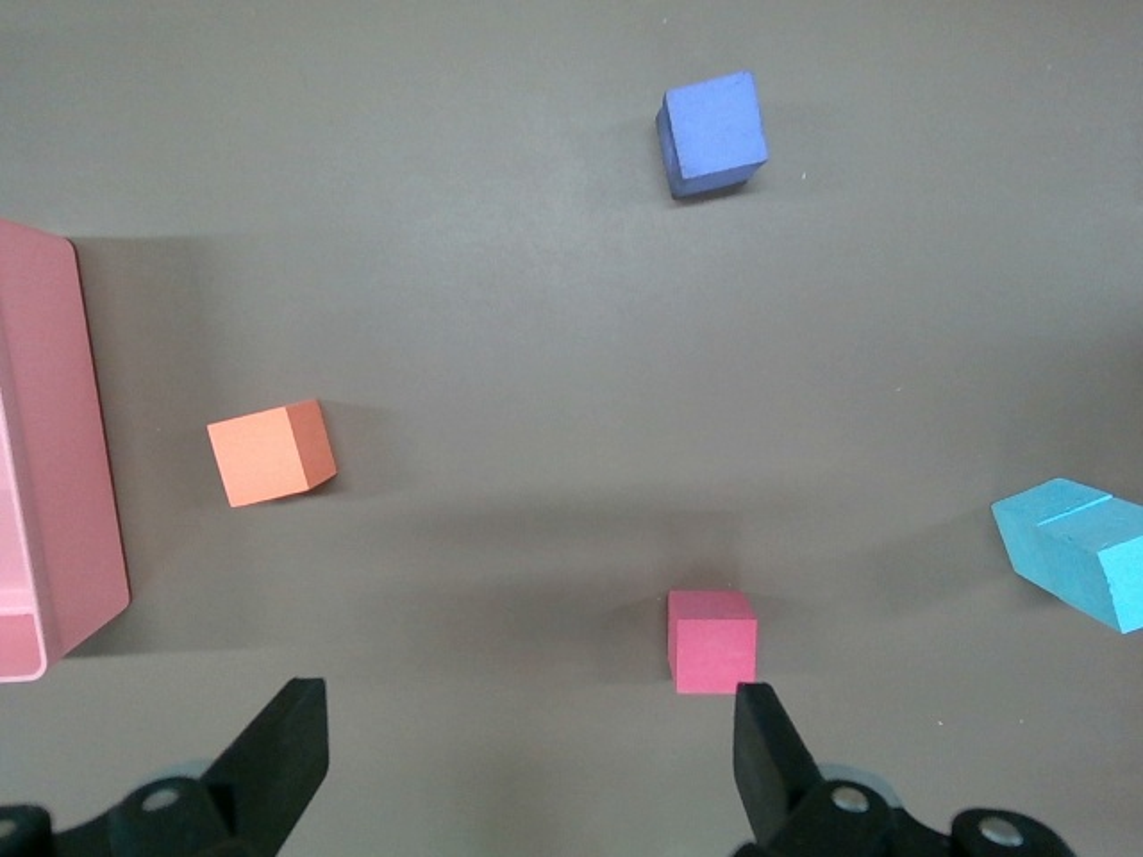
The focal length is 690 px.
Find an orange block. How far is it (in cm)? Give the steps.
Position in the image: (272, 454)
Endpoints: (219, 467), (326, 440)
Size in the image = √((326 − 219)² + (467 − 440)²) = 110 px
Actual size ≈ 7.7 cm
Distance = focal length × actual size / size in the image = 690 × 7.7 / 110 = 48.3 cm
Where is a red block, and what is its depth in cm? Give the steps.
Position in the image: (711, 625)
Endpoints: (712, 591), (712, 693)
Size in the image = 693 − 591 = 102 px
Actual size ≈ 7.6 cm
Distance = focal length × actual size / size in the image = 690 × 7.6 / 102 = 51.4 cm
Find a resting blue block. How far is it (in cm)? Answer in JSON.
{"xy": [1074, 536], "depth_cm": 46.9}
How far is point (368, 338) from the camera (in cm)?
53.7
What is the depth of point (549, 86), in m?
0.509
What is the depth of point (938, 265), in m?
0.523
